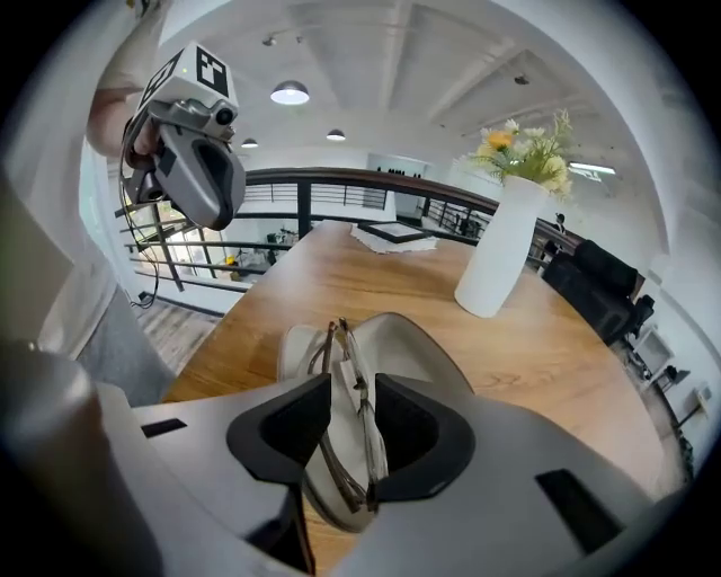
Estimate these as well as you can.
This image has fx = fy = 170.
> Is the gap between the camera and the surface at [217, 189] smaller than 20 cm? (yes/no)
yes
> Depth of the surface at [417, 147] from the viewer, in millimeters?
4469 mm
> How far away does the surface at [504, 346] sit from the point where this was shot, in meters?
0.220 m
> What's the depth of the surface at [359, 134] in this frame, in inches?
168.5 in
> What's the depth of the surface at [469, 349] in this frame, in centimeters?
21.2 cm
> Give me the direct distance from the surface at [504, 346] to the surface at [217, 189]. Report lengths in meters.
0.418 m
